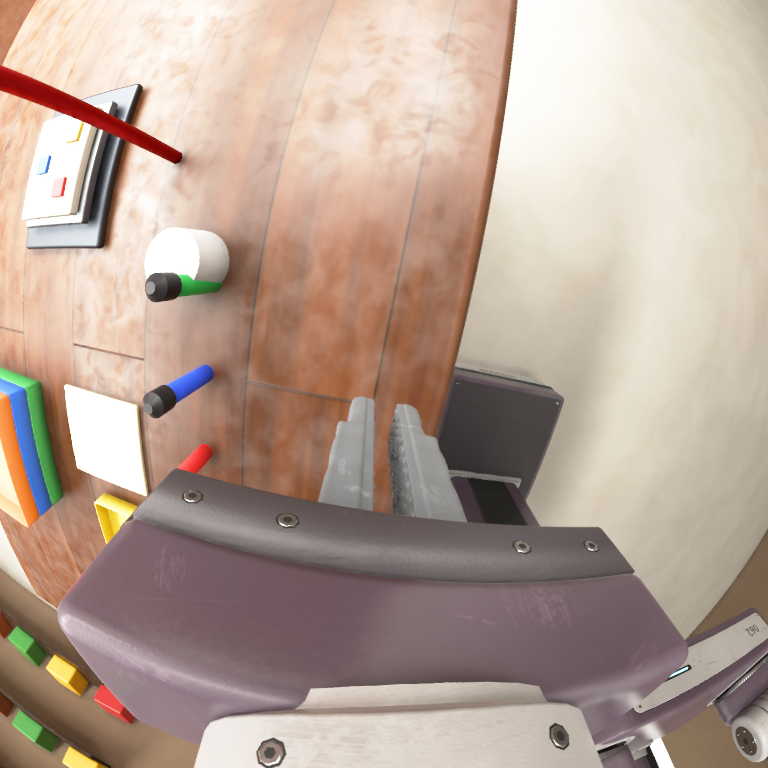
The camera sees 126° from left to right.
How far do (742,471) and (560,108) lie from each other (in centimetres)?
250.0

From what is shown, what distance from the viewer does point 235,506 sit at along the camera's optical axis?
6.3 centimetres

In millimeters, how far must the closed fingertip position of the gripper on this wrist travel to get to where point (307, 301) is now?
199

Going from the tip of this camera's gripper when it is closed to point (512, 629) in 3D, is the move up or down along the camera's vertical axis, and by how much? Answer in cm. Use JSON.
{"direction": "down", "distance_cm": 2.0}

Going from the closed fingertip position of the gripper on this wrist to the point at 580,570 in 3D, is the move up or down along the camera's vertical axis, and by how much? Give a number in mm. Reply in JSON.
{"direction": "down", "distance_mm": 21}

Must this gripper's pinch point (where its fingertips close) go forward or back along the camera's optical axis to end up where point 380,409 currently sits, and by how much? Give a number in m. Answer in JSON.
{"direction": "forward", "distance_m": 0.186}

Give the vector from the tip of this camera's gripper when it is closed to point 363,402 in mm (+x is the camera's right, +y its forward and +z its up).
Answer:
(-9, -15, 11)

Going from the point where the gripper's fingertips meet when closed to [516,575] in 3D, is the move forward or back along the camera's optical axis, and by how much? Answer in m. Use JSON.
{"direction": "back", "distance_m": 0.126}

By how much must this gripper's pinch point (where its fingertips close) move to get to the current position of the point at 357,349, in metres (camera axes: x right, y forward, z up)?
(-0.025, 0.168, 0.055)

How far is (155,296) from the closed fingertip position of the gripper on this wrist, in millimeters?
200

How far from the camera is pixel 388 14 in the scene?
0.782 feet

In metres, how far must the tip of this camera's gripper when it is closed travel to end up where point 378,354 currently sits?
0.177

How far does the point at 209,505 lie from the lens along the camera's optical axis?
61 mm

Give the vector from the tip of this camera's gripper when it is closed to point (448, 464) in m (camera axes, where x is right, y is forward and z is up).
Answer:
(0.205, 0.889, -0.234)

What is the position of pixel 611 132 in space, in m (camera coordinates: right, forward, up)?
(0.928, 0.953, 1.026)

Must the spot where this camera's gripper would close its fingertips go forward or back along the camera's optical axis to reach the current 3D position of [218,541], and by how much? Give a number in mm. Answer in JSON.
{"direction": "back", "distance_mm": 132}

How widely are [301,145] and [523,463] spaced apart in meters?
1.083

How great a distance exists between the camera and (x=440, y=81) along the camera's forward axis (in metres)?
0.269

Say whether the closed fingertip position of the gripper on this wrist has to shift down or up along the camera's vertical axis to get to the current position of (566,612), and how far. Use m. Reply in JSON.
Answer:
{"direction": "down", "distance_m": 0.021}

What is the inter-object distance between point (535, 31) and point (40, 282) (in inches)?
70.99
